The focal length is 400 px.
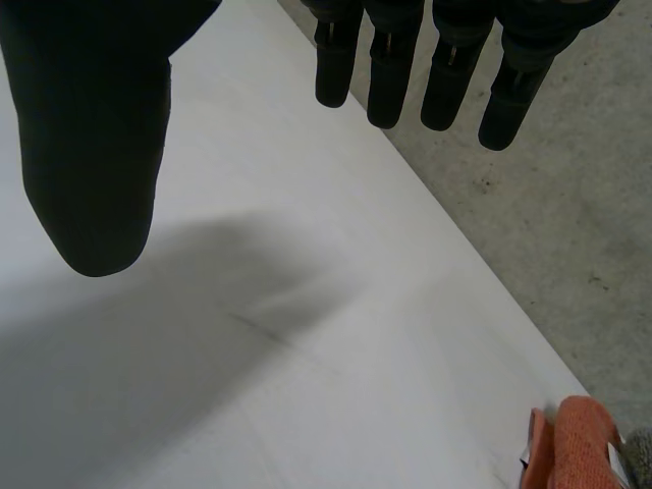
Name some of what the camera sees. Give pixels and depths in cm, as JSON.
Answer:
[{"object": "orange cloth", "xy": [581, 448], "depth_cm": 29.5}]

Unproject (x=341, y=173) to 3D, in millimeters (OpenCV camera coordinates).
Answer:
(20, -68, 405)

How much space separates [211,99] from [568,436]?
0.393 m

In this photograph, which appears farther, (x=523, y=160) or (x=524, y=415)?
(x=523, y=160)

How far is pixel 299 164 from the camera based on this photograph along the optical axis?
1.178 feet

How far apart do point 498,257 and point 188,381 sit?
1.773 feet

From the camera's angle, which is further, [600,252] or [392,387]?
[600,252]

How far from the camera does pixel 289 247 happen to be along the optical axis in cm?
28.7

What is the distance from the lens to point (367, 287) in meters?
0.318

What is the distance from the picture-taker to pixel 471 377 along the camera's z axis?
34.4 cm

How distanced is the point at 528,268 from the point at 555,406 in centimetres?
21.5

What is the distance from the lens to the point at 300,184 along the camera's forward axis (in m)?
0.341

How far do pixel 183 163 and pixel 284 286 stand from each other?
4.16 inches

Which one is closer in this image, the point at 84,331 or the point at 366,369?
the point at 84,331

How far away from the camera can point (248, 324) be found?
0.224 m

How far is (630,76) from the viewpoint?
0.495m

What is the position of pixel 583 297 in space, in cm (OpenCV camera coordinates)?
(37.0, 8.1, 56.5)

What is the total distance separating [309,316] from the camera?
10.17 inches
